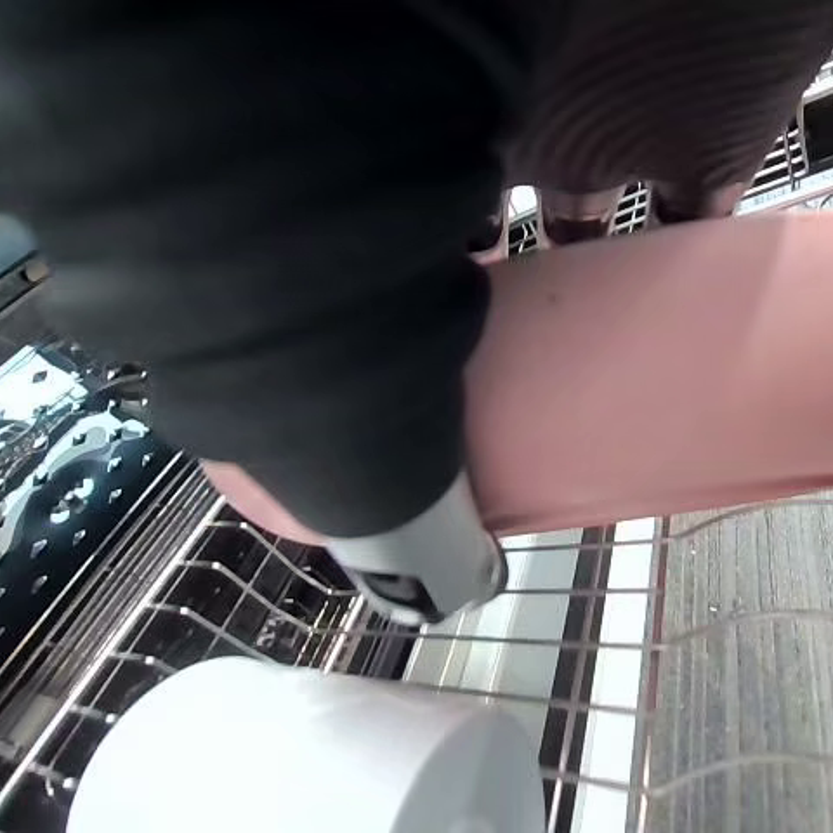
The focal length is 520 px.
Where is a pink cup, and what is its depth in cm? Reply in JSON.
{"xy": [762, 363], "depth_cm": 7.9}
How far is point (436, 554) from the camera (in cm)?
7.8
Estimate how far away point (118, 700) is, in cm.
19.8
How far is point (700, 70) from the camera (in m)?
0.060
